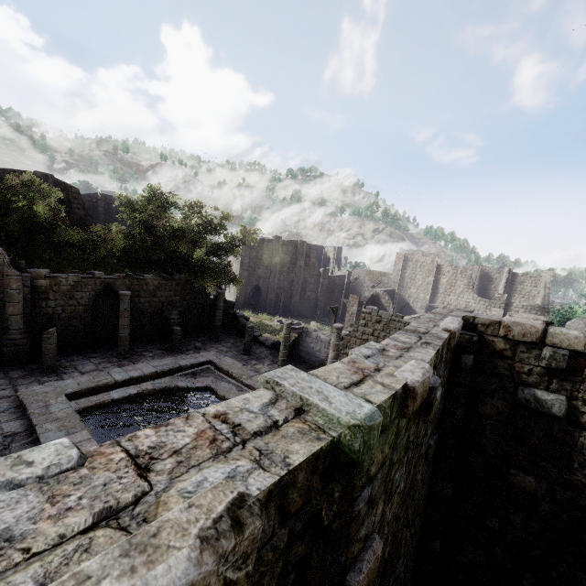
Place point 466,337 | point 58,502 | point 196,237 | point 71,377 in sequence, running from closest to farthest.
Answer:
point 58,502 → point 466,337 → point 71,377 → point 196,237

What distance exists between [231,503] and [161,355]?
64.8 feet

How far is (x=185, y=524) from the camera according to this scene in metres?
0.92

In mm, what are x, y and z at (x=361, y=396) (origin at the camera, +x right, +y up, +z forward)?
(502, -759, 2158)

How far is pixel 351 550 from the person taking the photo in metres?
2.34

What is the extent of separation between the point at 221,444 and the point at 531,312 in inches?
1906

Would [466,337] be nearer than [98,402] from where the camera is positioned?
Yes

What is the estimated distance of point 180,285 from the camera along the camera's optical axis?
22.5 metres

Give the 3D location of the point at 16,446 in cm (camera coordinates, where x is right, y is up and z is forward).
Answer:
(-928, -514, 982)

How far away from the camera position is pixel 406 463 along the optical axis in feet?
11.7

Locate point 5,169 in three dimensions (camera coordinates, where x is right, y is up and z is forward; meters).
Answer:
(-23.50, 10.08, 23.98)

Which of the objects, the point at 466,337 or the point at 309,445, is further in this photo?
the point at 466,337

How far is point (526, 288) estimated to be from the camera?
150 ft

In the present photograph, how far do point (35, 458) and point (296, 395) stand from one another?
1251 millimetres

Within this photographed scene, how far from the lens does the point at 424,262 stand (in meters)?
45.6

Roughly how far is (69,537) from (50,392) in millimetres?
15667

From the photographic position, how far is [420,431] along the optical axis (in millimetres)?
4008

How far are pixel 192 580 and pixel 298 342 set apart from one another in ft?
67.3

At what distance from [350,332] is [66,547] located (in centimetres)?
1870

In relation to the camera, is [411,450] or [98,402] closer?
[411,450]

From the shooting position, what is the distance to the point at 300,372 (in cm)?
221

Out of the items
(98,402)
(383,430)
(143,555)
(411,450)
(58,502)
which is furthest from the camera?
(98,402)

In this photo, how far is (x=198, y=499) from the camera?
3.34 ft
